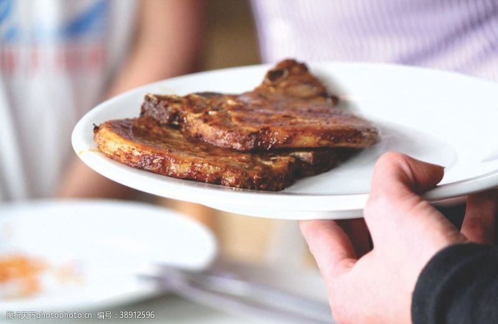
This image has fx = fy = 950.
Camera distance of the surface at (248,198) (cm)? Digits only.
52.7
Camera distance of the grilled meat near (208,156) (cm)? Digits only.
59.1
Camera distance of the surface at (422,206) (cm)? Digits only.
52.7
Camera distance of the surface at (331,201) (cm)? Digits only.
52.1
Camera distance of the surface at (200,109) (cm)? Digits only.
65.3
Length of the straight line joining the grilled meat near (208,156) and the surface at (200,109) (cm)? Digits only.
7.1
